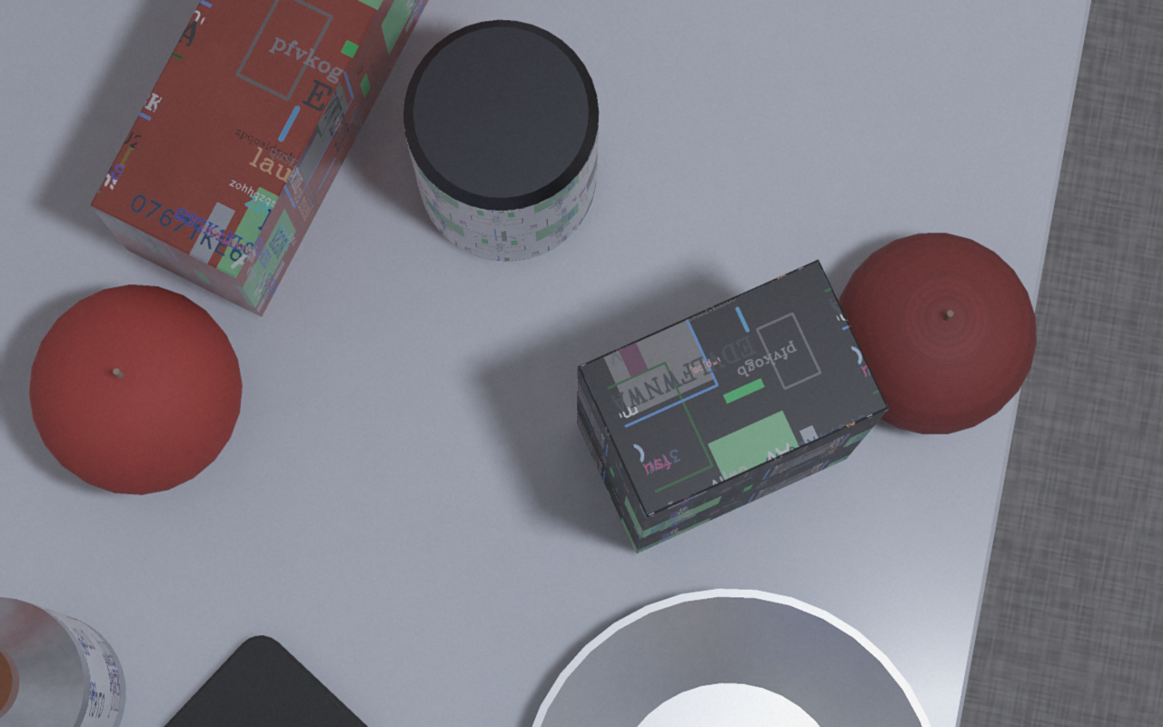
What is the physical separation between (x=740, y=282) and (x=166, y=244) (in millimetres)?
240

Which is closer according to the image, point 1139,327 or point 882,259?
point 882,259

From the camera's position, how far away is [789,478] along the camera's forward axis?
1.093 meters

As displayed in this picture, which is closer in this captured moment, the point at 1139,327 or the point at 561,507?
the point at 561,507

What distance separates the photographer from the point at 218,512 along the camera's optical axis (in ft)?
3.700

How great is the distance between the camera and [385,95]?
1.154m

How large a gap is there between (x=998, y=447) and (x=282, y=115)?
0.322 metres

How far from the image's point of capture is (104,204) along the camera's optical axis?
41.52 inches

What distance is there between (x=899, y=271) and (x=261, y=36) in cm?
26.3

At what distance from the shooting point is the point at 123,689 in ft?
3.641

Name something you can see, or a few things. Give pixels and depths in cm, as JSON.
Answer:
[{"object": "box", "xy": [727, 405], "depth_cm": 97.8}]

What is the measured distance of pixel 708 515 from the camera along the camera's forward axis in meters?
1.095

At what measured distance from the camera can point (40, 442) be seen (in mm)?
1132

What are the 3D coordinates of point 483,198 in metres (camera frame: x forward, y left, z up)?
(1.036, 0.037, 0.062)

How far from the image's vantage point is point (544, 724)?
1.092 metres

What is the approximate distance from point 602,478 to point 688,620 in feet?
0.225

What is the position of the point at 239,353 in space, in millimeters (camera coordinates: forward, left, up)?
(1138, 141, 4)
